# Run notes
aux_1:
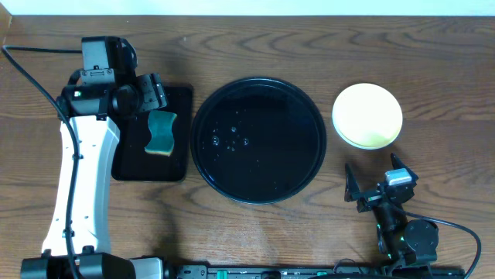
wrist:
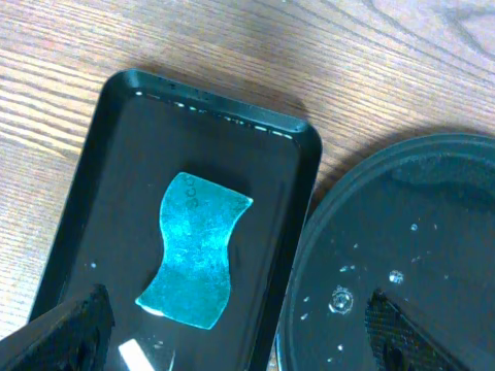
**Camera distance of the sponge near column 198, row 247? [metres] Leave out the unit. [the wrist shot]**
0.277

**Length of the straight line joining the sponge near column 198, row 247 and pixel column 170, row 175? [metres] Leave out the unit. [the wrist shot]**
0.072

